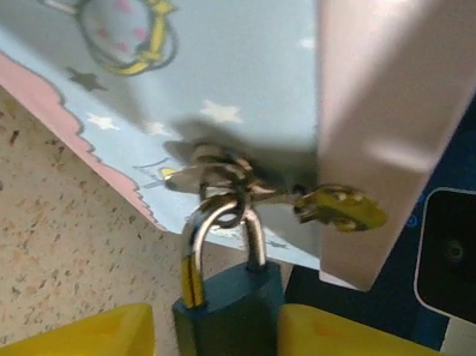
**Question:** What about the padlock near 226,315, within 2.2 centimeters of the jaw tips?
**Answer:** yes

